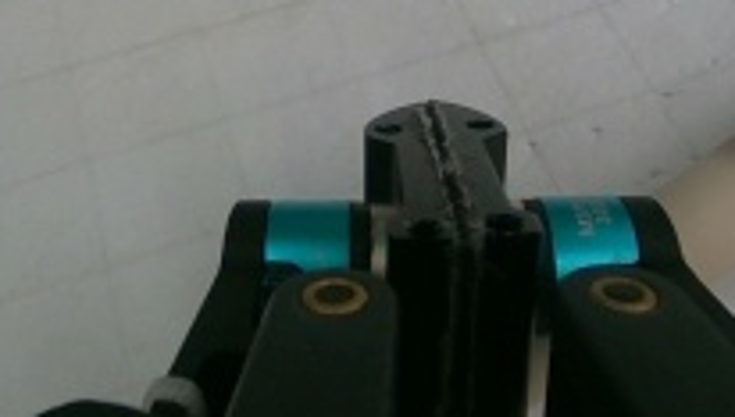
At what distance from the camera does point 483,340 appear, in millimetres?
Around 76 mm.

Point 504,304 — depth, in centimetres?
Its depth is about 7.5 cm.

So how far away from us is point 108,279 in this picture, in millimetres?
119 mm or so.

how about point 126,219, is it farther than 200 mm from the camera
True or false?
False.

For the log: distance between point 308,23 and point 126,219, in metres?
My estimate is 0.048 m.

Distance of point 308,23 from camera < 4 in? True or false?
False.

